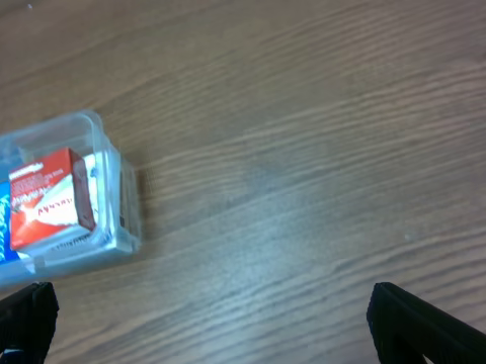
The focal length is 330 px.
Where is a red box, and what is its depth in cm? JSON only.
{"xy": [52, 213], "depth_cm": 30.4}
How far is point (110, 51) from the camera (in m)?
0.470
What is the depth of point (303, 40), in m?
0.402
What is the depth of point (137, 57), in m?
0.455
